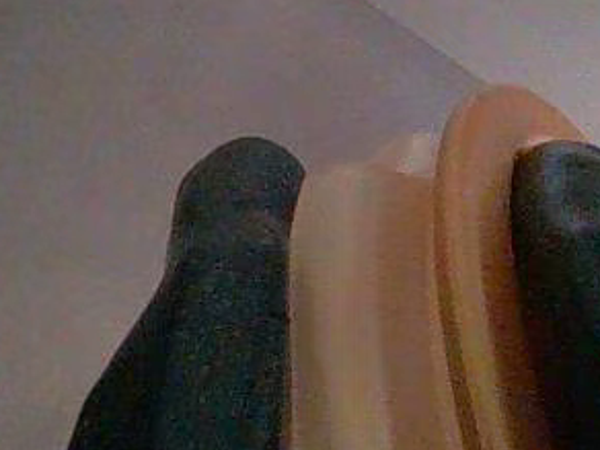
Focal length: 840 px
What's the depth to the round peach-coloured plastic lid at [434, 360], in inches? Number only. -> 2.9
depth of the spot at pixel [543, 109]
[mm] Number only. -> 107
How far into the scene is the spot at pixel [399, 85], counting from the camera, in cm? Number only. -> 64.5
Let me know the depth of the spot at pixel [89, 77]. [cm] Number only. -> 66.5
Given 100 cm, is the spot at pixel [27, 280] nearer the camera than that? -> yes
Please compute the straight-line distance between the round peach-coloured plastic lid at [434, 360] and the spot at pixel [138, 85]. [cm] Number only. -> 61.8
